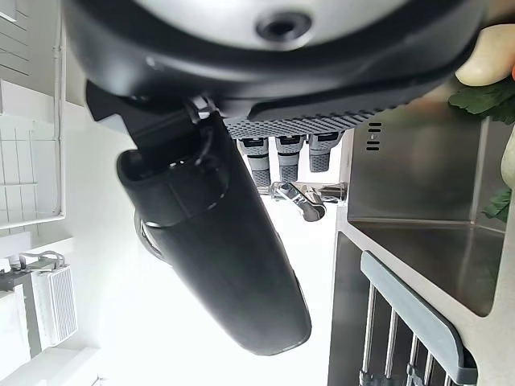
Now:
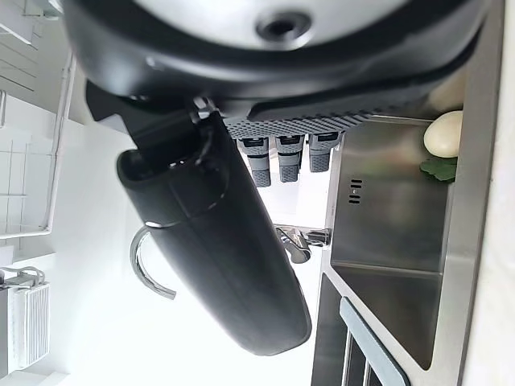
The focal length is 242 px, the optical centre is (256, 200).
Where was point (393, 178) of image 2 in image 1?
[416, 120]
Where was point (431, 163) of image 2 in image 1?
[462, 96]
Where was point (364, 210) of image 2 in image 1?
[383, 159]
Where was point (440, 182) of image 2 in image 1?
[472, 118]
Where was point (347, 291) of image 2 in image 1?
[368, 244]
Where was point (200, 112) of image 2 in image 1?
on the gripper
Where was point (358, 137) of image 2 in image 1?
hidden
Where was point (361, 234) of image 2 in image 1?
[381, 186]
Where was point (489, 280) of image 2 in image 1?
out of view
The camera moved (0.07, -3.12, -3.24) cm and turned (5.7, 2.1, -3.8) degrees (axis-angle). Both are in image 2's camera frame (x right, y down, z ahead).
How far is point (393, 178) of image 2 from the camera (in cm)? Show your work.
Same point in image 1: (416, 120)
Lens distortion: small
With the camera's turn undone = (416, 120) rotated by (-5.7, -2.1, 3.8) degrees = (404, 157)
Disparity in y = 157 - 178 = -21 px
Pixels from centre = 157 - 200 = -43 px
Depth = (focal length × move down - pixels from centre × move ahead) / disparity = (242 × (-3.12) - (-43) × (-3.24)) / (-21) = (-755.04 - 139.32) / (-21) = -894.36 / (-21) = 42.6 cm
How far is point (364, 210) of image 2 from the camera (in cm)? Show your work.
Same point in image 1: (383, 159)
Lens distortion: small
With the camera's turn undone = (383, 159) rotated by (-5.7, -2.1, 3.8) degrees = (372, 192)
Disparity in y = 192 - 210 = -18 px
Pixels from centre = 192 - 200 = -8 px
Depth = (focal length × move down - pixels from centre × move ahead) / disparity = (242 × (-3.12) - (-8) × (-3.24)) / (-18) = (-755.04 - 25.92) / (-18) = -780.96 / (-18) = 43.4 cm
